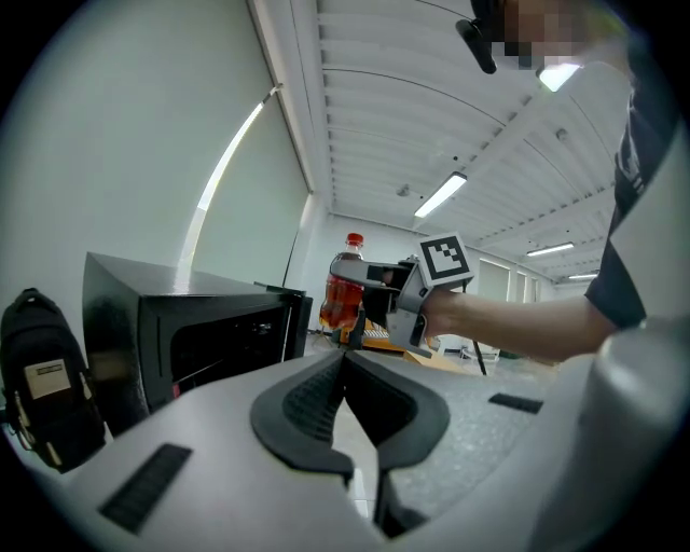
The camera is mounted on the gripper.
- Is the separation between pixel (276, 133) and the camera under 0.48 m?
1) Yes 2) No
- 2) No
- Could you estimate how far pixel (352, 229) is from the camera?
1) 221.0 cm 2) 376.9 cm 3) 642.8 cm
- 2) 376.9 cm
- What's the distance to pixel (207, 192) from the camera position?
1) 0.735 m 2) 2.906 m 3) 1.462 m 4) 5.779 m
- 1) 0.735 m
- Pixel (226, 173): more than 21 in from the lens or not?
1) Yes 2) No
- 1) Yes
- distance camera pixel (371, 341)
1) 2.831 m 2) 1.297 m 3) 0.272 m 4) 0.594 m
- 1) 2.831 m
